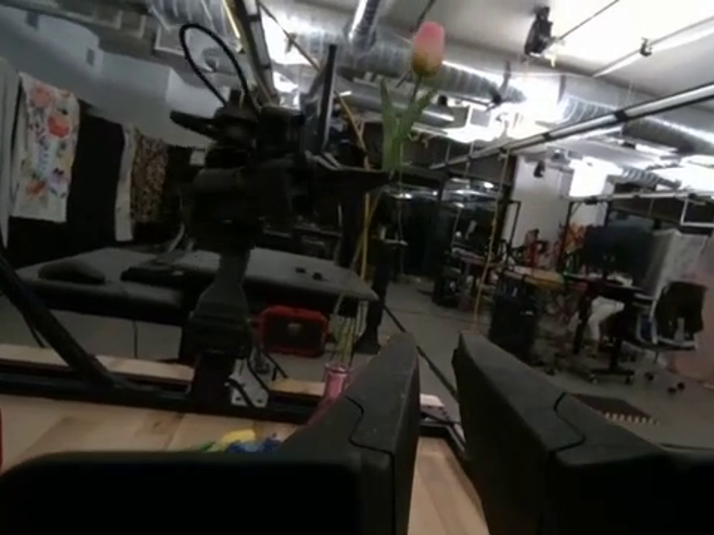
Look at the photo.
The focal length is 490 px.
Input: Along the approach axis only, how far from the fingertips to the bloom @ (x=430, y=34)?
Output: 0.414 m forward.
Input: Looking through the wrist camera, do I go up or down to face the bloom @ (x=430, y=34) head-on?
Output: Head up to aim at the bloom @ (x=430, y=34).
